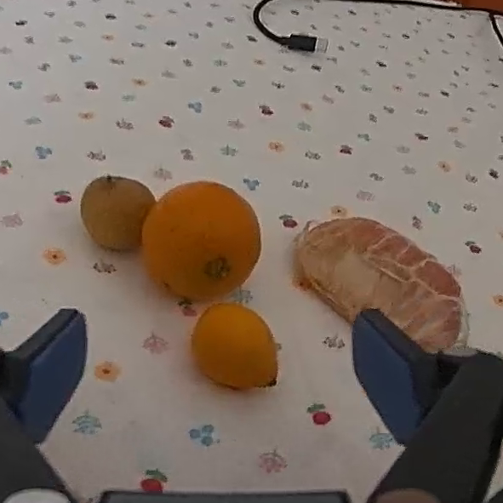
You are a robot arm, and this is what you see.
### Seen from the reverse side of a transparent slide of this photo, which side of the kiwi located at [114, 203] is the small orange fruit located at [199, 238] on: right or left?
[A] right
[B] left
B

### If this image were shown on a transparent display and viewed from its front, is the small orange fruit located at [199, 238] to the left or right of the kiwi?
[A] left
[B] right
B

